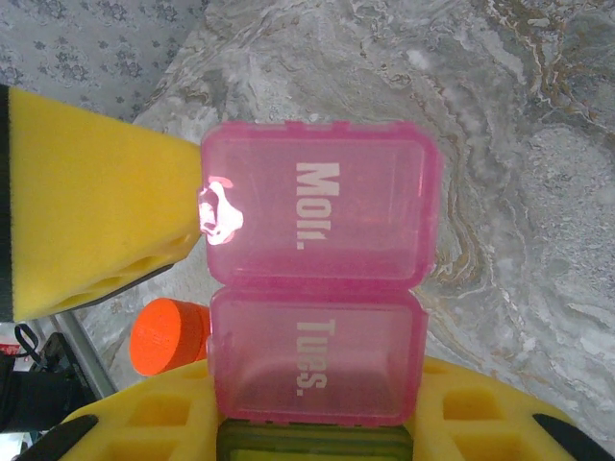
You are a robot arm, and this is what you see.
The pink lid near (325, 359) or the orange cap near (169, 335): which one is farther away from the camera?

orange cap

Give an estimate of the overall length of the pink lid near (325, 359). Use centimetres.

4.0

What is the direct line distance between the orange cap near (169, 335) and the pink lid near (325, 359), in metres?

0.196

